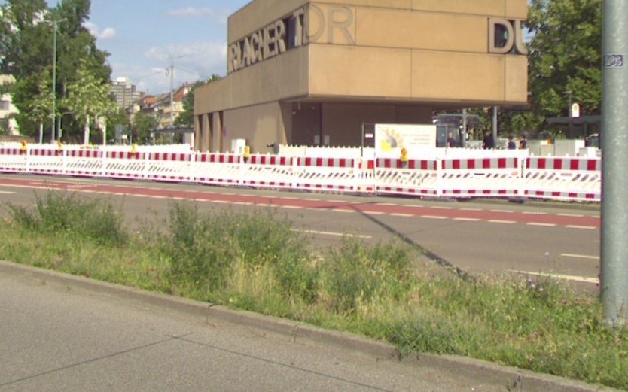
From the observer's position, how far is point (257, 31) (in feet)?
107

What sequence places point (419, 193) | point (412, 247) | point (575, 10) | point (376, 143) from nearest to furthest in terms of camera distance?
1. point (412, 247)
2. point (419, 193)
3. point (376, 143)
4. point (575, 10)

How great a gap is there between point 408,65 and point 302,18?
428 cm

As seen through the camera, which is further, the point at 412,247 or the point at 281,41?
the point at 281,41

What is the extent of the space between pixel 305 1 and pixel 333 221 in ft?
46.5

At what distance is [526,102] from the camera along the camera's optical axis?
2936cm

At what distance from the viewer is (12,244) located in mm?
9901

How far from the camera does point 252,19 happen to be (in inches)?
1310

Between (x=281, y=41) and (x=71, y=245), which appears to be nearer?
(x=71, y=245)

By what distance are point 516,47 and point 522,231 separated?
1790 cm

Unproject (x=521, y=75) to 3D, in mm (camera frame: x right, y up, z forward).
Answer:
(8096, 4566, 29172)

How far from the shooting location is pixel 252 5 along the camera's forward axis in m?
33.2

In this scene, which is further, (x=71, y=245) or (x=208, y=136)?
(x=208, y=136)

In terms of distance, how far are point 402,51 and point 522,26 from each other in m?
5.53

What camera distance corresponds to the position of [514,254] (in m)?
10.3

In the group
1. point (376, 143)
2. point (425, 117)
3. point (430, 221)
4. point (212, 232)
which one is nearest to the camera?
point (212, 232)

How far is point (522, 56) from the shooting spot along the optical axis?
29.3 metres

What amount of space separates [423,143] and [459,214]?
534 inches

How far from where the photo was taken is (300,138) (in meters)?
30.1

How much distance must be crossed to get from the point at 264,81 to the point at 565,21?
53.9m

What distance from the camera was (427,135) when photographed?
28.8 m

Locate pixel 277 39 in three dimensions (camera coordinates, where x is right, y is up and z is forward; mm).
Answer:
(-1464, 6134, 29816)

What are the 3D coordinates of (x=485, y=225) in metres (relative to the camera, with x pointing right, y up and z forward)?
(3.04, -0.49, 13.50)
